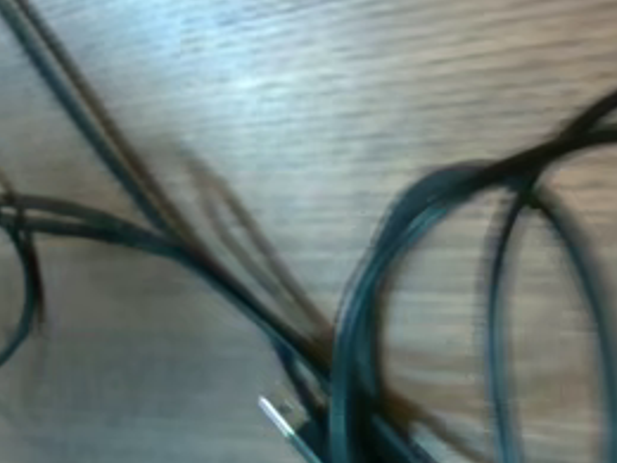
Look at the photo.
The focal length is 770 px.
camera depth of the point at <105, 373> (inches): 9.4
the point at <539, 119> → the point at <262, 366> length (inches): 3.9
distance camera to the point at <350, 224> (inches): 7.4
